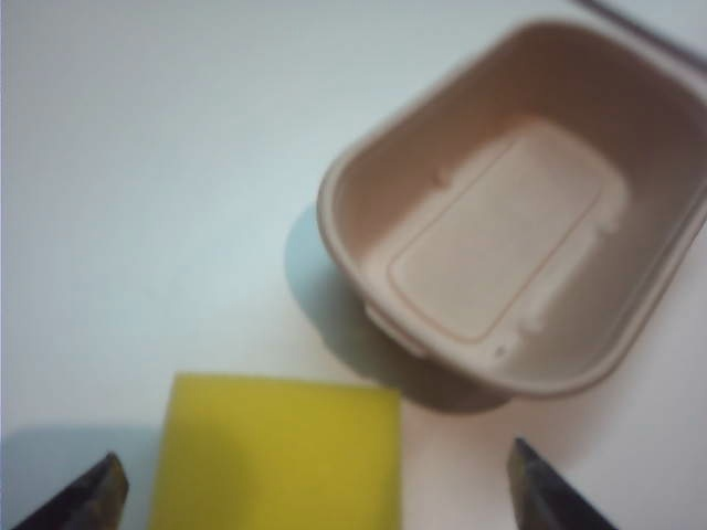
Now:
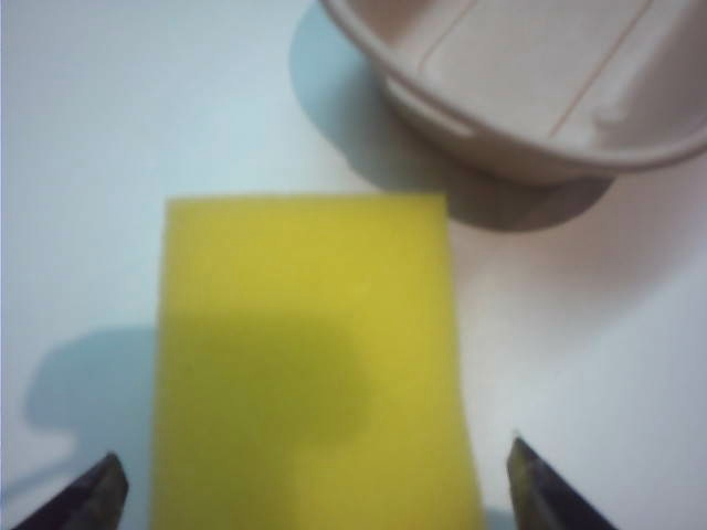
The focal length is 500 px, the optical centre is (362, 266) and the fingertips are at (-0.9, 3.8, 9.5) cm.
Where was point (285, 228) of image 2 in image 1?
[274, 404]
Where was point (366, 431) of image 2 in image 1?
out of view
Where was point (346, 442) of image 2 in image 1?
out of view
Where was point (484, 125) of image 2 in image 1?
[433, 350]
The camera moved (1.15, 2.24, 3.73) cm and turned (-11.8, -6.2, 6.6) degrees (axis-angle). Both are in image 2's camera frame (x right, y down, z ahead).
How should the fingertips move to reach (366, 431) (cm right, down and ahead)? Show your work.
Match in image 1: out of view, so can't triangulate
Depth ≈ 10.9 cm
Right of the camera = (x − centre x) × depth / focal length = (366 − 362) × 10.9 / 500 = 0.1 cm
Down from the camera = (y − centre y) × depth / focal length = (431 − 266) × 10.9 / 500 = 3.6 cm
Offset = (right, down, depth) − fingertips = (0.1, 3.6, 10.9) − (-0.9, 3.8, 9.5) = (1.0, -0.2, 1.4) cm
Between the fingers? maybe
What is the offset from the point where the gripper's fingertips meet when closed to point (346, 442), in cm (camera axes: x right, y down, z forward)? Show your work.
Match in image 1: out of view, so can't triangulate
Depth ≈ 10.8 cm
Right of the camera = (x − centre x) × depth / focal length = (346 − 362) × 10.8 / 500 = -0.3 cm
Down from the camera = (y − centre y) × depth / focal length = (442 − 266) × 10.8 / 500 = 3.8 cm
Offset = (right, down, depth) − fingertips = (-0.3, 3.8, 10.8) − (-0.9, 3.8, 9.5) = (0.6, 0.0, 1.3) cm
Between the fingers? maybe
